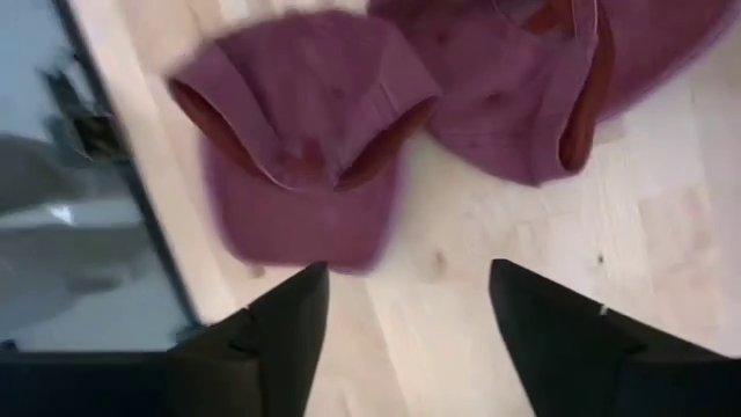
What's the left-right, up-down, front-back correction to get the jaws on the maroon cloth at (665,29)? 18.6 centimeters to the right, 8.3 centimeters up and 17.9 centimeters forward
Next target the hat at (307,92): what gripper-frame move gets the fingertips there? 6.6 centimeters to the left, 3.9 centimeters up and 23.4 centimeters forward
